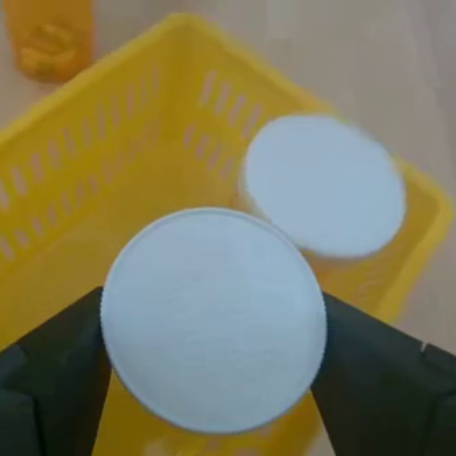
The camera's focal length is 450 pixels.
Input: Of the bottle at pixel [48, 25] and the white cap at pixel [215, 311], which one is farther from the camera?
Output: Of the white cap at pixel [215, 311] and the bottle at pixel [48, 25], the one sitting further away is the bottle.
